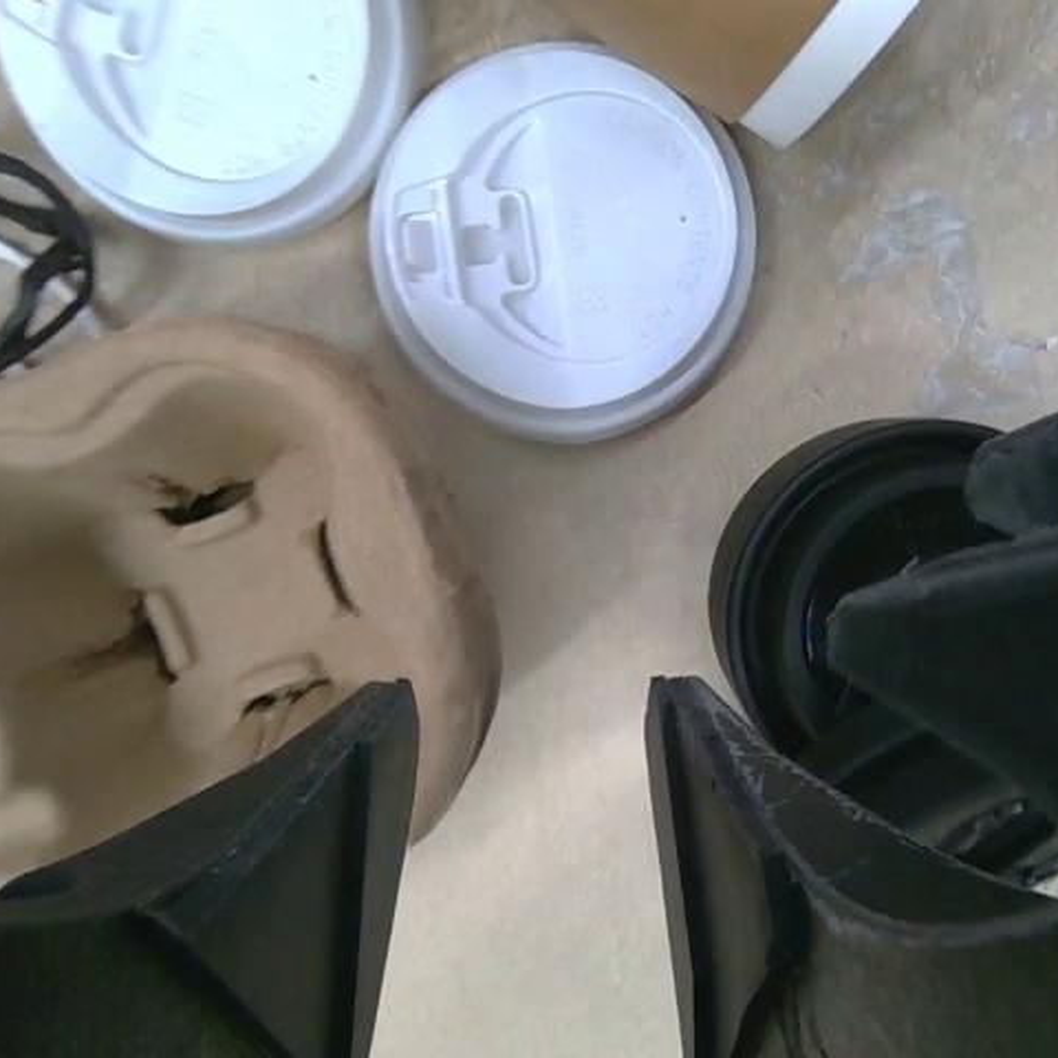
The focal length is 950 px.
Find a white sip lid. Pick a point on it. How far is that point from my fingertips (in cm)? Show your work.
Where the fingertips would meet: pixel (535, 699), depth ≈ 14.8 cm
White sip lid: pixel (560, 214), depth ≈ 21.1 cm
Ahead = object depth − fingertip depth = 21.1 − 14.8 = 6.3 cm
Right of the fingertips ≈ 0.2 cm
Down from the fingertips ≈ -9.7 cm
Total distance = √(ahead² + right² + down²) = √(6.3² + 0.2² + (-9.7)²) = 11.6 cm
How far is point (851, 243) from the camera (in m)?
0.229
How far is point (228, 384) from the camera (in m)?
0.164
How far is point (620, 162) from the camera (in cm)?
20.9
